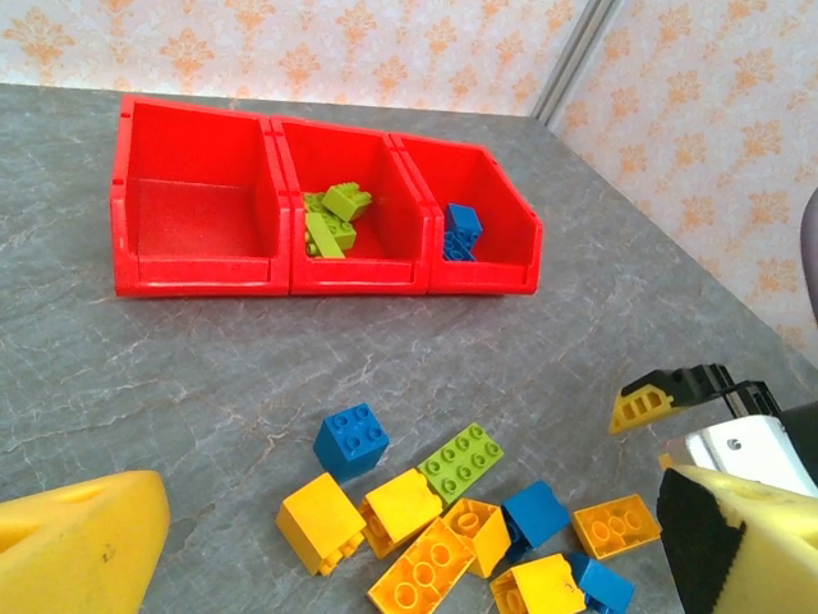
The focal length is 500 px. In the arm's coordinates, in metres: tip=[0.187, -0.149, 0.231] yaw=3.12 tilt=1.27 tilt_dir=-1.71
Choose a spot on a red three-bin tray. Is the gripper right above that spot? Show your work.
Red three-bin tray: at (198, 275)
Where the gripper would land: below the picture
Offset right in the picture ≈ -0.096 m
Offset up in the picture ≈ 0.233 m
Picture right, in the arm's axes = (cos(yaw), sin(yaw)) = (cos(3.12), sin(3.12)) = (-1.000, 0.022)
Picture up, in the arm's axes = (-sin(yaw), cos(yaw)) = (-0.022, -1.000)
Move = offset right · picture right + offset up · picture up = -0.096 · (-1.000, 0.022) + 0.233 · (-0.022, -1.000) = (0.091, -0.235) m
Goal = tip + move = (0.187, -0.149) + (0.091, -0.235) = (0.278, -0.384) m
Length of the move = √(0.091² + (-0.235)²) = 0.252 m
Lined up (within 0.02 m)? 0.252 ≥ 0.02, so no
